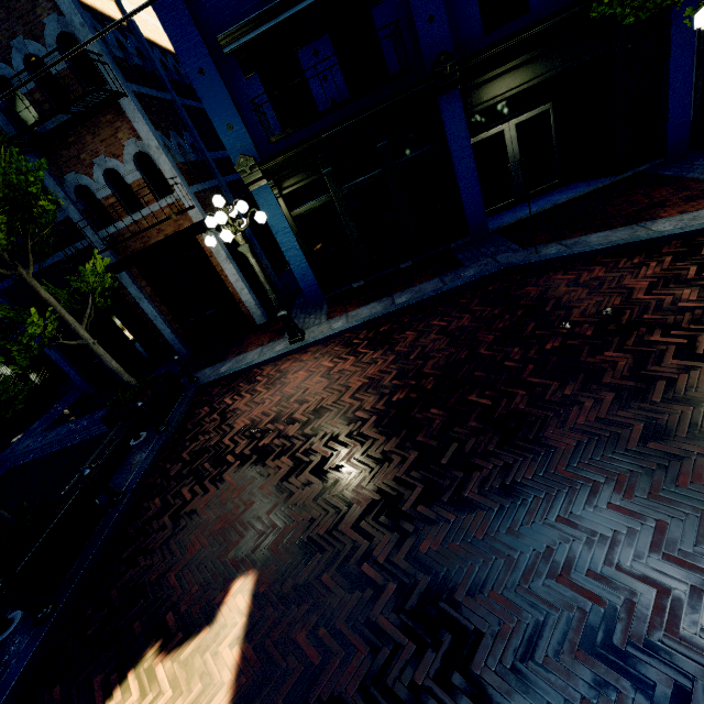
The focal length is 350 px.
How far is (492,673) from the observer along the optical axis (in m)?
2.71

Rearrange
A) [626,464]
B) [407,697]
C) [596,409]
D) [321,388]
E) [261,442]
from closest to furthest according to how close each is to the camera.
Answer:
[407,697] → [626,464] → [596,409] → [261,442] → [321,388]

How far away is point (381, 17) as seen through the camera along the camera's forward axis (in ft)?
25.2

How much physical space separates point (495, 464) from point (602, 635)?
170 centimetres

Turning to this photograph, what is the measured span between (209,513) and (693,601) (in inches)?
217

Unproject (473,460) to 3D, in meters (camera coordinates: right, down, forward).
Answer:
(1.49, 1.32, 4.30)

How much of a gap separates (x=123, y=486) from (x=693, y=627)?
26.2 ft

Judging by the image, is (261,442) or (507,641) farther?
(261,442)

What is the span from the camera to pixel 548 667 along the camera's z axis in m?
2.62

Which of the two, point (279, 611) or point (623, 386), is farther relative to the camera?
point (623, 386)

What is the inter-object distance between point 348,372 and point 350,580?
154 inches

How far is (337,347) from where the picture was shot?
26.8ft

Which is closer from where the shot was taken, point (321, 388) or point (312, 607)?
point (312, 607)

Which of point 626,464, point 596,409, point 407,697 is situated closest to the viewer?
point 407,697

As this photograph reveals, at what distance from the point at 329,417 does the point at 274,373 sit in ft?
8.96

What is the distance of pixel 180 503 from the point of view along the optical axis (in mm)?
5855

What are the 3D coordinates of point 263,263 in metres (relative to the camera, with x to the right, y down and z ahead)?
(-3.37, -3.37, 13.40)

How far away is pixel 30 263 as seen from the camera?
6.41 m

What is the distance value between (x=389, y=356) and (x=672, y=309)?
4.32 metres

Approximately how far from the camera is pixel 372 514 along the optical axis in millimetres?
4254

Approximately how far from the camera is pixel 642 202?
7.67 m

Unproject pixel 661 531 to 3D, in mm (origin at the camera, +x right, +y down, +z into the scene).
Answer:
(2642, 1535, 3004)

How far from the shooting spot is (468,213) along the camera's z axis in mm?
9469
